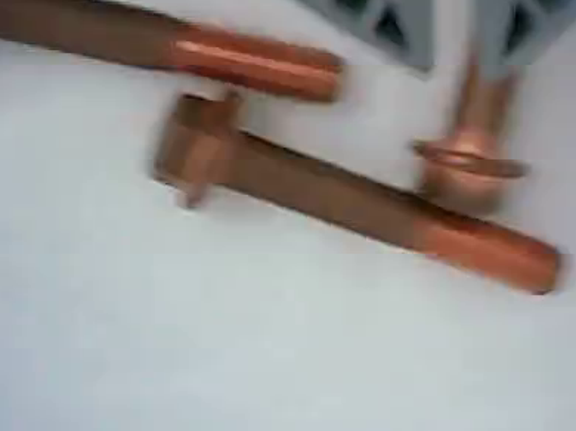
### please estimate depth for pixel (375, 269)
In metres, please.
0.247m

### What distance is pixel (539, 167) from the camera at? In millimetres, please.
248mm

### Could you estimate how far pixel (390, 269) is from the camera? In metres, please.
0.246m

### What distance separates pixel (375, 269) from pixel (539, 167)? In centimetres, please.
6.9cm

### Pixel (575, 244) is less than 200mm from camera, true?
no

